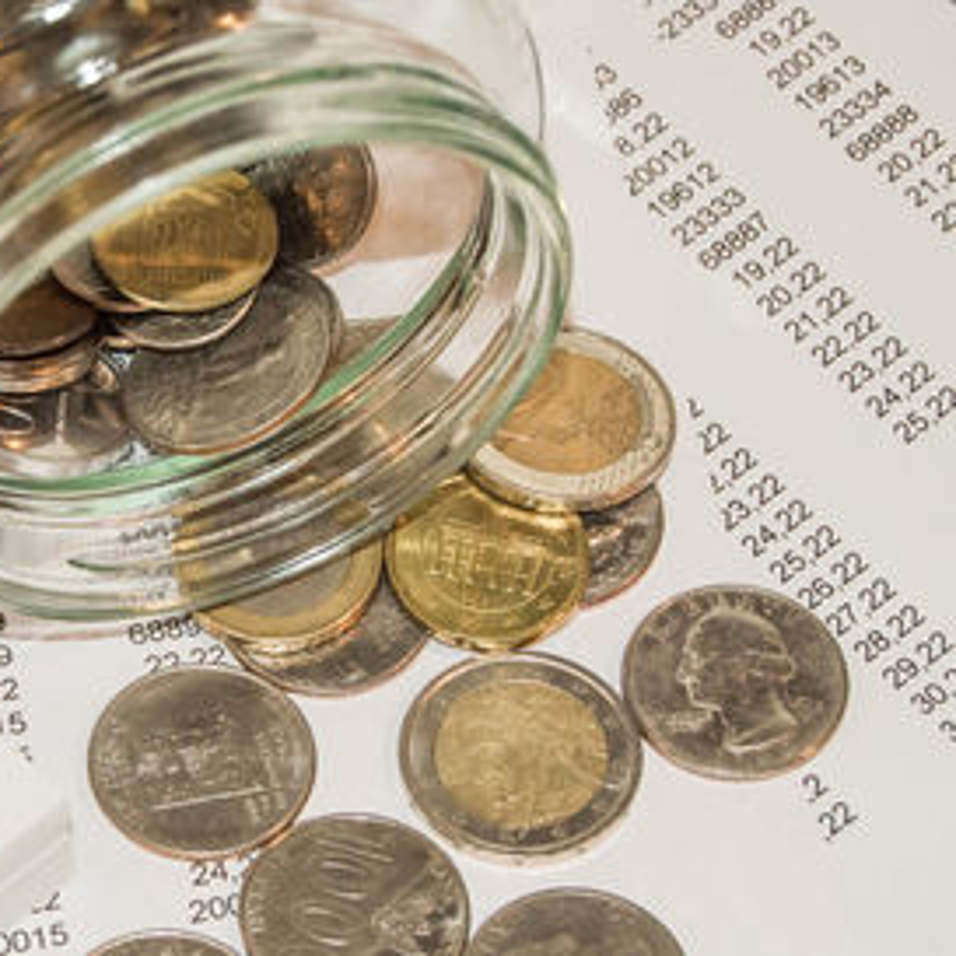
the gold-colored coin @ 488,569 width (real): 22 millimeters
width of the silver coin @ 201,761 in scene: 24 millimeters
